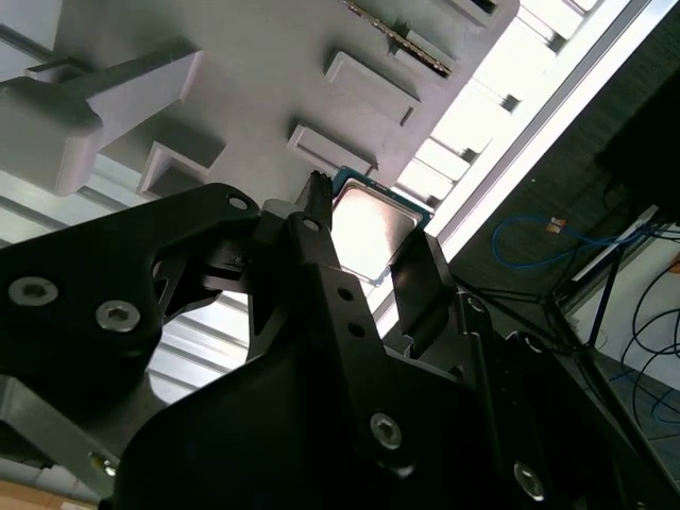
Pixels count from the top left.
The spot at pixel column 573, row 135 lies at roughly 1118mm from the camera.
How much farther the spot at pixel column 269, row 92 is than the spot at pixel column 606, row 440 from the camera: 164mm.
From where the picture was taken, the spot at pixel column 513, row 68 is about 251mm away.
The spot at pixel column 581, row 393 is at a depth of 105mm.
Between the spot at pixel column 27, row 288 and the spot at pixel column 490, row 111, the nearer to the camera turns out to be the spot at pixel column 27, row 288.
As the crow flies, the spot at pixel column 27, row 288 to the spot at pixel column 606, row 440 is 115mm.
